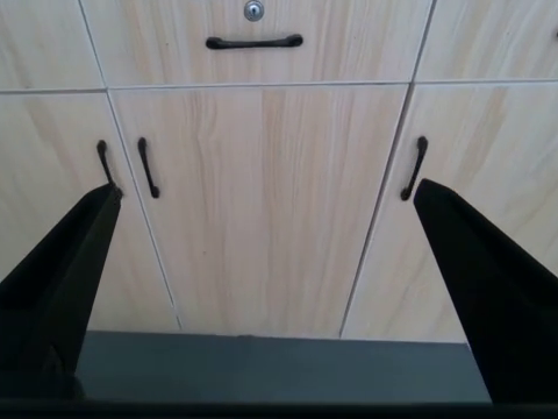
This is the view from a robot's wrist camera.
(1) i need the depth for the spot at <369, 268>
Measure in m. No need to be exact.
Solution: 0.88
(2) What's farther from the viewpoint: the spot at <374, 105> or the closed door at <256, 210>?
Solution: closed door at <256, 210>
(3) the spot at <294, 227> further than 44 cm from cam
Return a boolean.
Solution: True
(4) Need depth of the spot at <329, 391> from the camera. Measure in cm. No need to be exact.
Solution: 102
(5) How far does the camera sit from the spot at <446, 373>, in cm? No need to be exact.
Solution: 105
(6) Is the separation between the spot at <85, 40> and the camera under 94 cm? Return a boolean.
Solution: True
